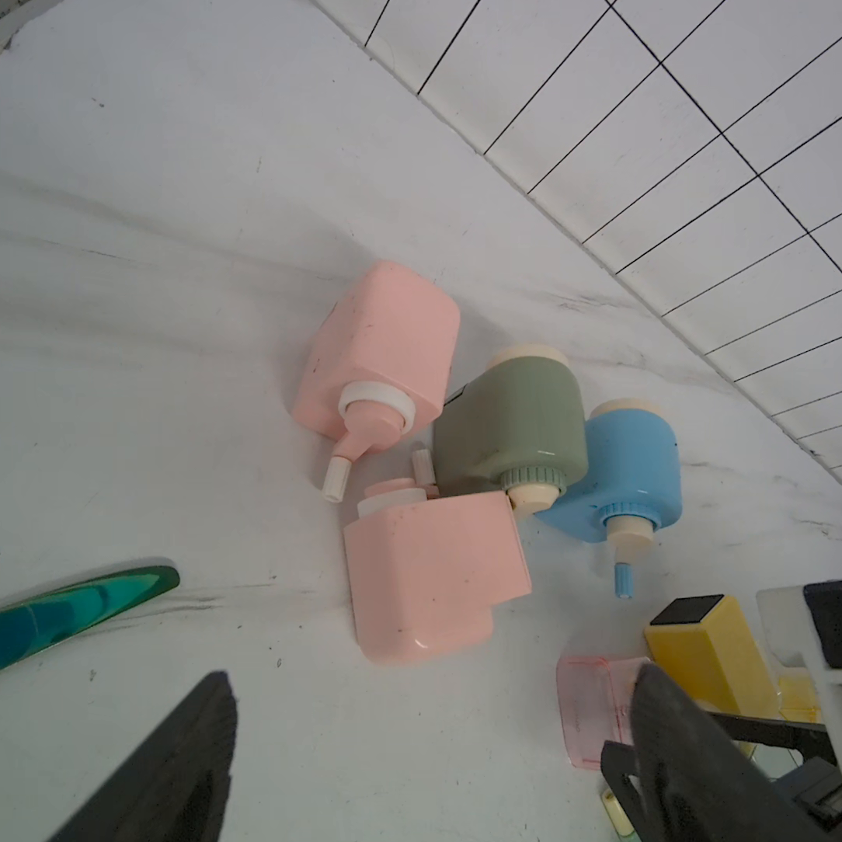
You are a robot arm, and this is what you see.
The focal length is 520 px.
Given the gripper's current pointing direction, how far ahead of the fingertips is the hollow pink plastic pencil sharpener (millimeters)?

112

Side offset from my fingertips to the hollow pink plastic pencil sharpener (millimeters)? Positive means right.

+9

